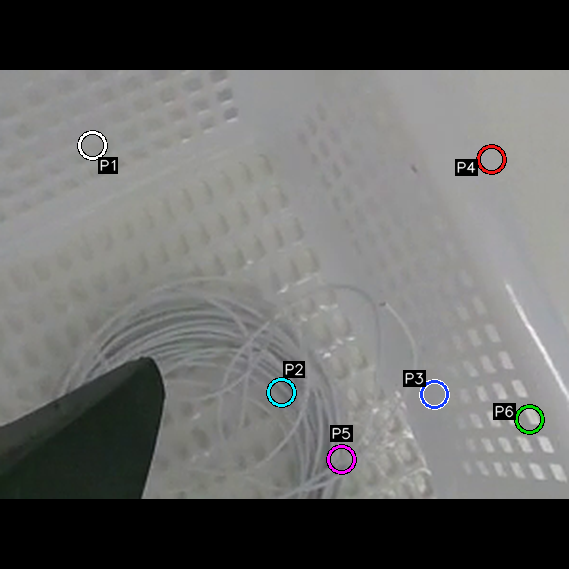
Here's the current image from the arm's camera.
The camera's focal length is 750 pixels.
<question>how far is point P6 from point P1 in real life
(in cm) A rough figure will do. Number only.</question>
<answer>19</answer>
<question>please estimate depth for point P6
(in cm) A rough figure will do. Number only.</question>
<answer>24</answer>
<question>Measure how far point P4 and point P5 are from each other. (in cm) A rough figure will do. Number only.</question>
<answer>15</answer>
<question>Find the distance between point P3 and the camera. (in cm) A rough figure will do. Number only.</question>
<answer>30</answer>
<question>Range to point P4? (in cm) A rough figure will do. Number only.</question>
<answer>35</answer>
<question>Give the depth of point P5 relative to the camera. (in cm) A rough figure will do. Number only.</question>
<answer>32</answer>
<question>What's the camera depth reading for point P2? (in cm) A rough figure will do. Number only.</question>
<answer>33</answer>
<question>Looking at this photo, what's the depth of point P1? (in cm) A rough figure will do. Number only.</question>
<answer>30</answer>
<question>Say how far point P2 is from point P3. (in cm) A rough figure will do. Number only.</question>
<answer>7</answer>
